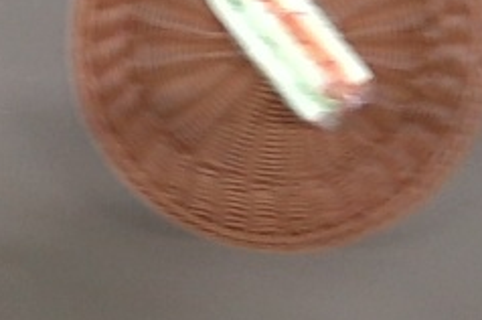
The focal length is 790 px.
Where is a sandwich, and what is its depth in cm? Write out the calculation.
Position in the image: (286, 29)
Opposite edges: (249, 58), (315, 4)
Size in pixels = sqrt((315 - 249)^2 + (58 - 4)^2) = 85 px
Actual size: about 5.4 cm
Depth = focal length * actual size / size in pixels = 790 * 5.4 / 85 = 50.2 cm
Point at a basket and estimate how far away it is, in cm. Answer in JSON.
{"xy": [177, 181], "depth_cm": 58.9}
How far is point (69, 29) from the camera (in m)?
0.599
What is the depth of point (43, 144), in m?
0.621
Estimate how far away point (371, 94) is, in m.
0.590
